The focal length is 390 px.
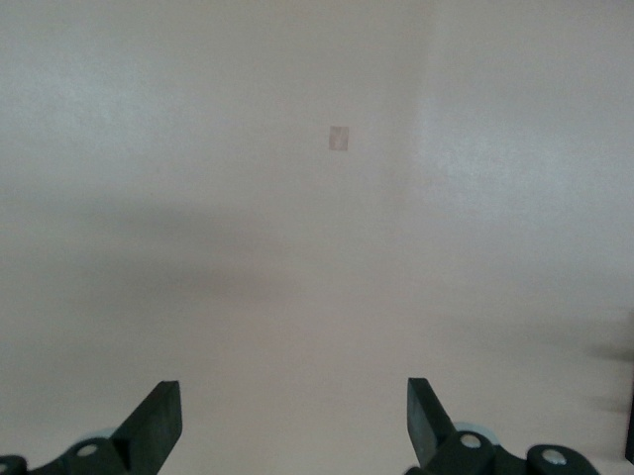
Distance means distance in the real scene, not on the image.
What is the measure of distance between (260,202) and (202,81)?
0.166 meters

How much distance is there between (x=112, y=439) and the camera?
114 mm

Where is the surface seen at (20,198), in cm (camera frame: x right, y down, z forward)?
(-39.5, -5.7, 50.1)

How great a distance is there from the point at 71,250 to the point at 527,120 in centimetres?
61.8

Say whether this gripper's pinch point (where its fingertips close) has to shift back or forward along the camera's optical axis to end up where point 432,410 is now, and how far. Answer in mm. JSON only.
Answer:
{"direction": "back", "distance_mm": 42}

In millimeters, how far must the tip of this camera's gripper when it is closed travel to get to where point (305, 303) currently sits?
355

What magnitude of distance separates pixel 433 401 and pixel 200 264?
43.2 centimetres

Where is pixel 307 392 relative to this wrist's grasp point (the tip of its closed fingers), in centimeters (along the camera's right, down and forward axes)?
(-0.7, 14.9, 37.3)

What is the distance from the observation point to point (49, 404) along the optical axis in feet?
1.782

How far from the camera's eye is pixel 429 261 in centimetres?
50.8

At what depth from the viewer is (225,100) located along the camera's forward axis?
48.0 centimetres

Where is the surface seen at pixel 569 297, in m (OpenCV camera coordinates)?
(0.336, 0.075, 0.514)

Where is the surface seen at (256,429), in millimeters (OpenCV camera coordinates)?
(-92, 270, 547)

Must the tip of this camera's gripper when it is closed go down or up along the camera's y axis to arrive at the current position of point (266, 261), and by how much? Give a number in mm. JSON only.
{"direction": "up", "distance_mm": 36}

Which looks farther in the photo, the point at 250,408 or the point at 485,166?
the point at 250,408

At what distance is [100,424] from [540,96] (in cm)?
74.3

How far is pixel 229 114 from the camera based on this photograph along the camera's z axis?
0.483m

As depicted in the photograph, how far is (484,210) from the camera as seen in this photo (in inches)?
19.59

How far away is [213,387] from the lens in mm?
538

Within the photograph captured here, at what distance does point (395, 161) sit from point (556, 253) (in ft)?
0.811

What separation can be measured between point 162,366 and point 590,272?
59.7cm

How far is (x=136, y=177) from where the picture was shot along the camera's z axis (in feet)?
1.626

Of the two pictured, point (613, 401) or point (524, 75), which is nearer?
point (524, 75)

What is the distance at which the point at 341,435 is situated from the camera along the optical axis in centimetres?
54.7

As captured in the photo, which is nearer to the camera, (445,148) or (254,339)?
(445,148)
